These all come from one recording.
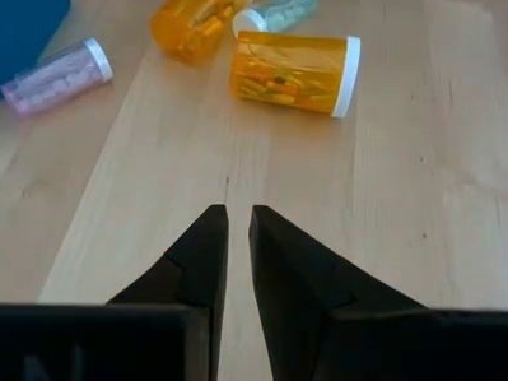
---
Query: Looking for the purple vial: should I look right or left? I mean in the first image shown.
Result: left
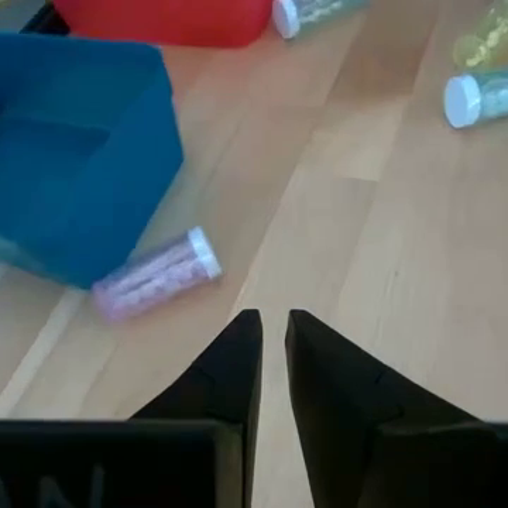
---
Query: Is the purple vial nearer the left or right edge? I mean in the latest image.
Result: left
